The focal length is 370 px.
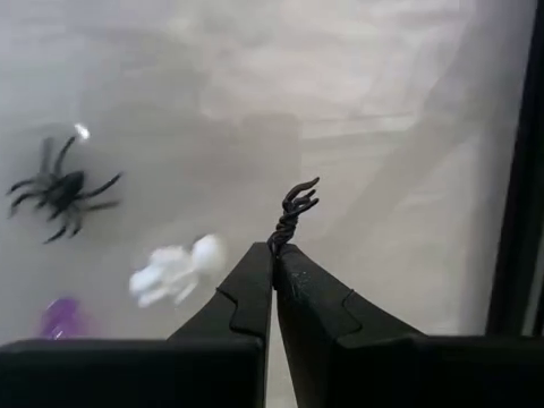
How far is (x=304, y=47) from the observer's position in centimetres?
12.4

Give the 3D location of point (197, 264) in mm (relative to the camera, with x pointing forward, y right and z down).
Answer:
(135, -28, 22)

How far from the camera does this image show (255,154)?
0.13m

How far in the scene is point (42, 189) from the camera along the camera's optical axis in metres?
0.11

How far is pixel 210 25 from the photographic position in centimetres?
11.3

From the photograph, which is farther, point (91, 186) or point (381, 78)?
point (381, 78)

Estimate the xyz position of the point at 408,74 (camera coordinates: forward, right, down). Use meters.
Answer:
(0.141, 0.051, -0.048)

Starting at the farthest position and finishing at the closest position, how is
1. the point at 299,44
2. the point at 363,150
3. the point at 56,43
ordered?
the point at 363,150, the point at 299,44, the point at 56,43

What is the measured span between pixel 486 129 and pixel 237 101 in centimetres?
10.9

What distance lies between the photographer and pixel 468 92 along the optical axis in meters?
0.15

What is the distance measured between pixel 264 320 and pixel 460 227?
14.0cm

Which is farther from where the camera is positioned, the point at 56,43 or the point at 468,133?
the point at 468,133

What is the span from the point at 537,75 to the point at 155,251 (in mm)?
162

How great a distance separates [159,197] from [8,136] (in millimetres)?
48

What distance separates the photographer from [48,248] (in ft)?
0.38

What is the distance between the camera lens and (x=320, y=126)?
13.5 cm

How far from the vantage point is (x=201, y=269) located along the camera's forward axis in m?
0.14

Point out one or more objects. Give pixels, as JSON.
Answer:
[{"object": "small black spider-like plastic trinket", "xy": [295, 212]}]
